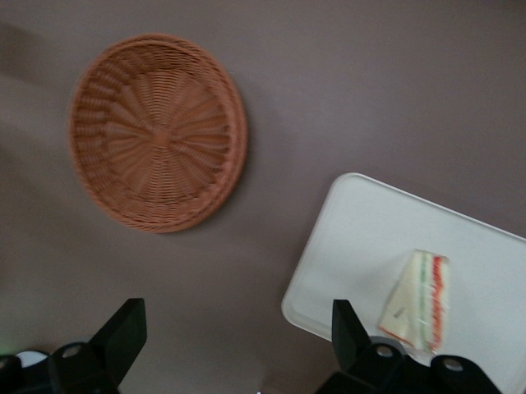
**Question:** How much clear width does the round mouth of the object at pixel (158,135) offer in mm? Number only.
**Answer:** 272

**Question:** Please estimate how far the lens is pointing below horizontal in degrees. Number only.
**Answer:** 79

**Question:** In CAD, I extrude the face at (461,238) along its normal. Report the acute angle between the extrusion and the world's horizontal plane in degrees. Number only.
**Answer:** 90

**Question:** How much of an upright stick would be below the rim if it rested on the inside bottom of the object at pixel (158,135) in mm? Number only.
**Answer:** 48

